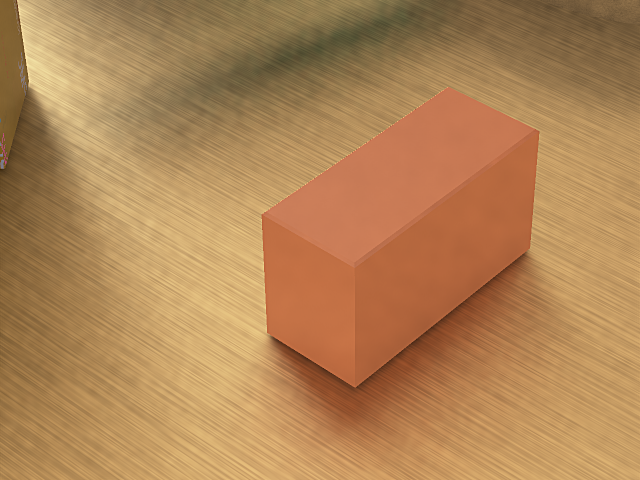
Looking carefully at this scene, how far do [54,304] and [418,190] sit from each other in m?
0.133

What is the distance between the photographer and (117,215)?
0.631 meters

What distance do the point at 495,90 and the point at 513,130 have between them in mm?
111

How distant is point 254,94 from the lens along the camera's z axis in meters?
0.688

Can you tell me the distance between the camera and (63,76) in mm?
699

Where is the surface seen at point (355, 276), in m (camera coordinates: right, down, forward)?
(0.011, 0.011, 0.531)

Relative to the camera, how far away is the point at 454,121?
0.583m

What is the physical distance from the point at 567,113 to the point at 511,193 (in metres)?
0.102

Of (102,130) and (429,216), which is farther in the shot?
(102,130)

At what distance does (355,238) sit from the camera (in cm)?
53.7

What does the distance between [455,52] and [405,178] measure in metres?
0.161

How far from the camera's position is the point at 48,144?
0.665 metres

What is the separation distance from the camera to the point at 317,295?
55.0 centimetres

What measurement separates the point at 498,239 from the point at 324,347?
7.4cm

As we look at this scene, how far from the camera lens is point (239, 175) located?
0.648m

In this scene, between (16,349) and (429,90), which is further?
(429,90)

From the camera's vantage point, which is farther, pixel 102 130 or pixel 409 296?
pixel 102 130

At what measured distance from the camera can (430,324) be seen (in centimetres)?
58.1

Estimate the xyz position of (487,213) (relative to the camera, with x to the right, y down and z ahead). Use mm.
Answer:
(55, -9, 577)

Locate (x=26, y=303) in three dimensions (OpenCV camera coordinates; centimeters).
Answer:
(-9.9, 2.2, 59.6)

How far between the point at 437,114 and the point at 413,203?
48mm
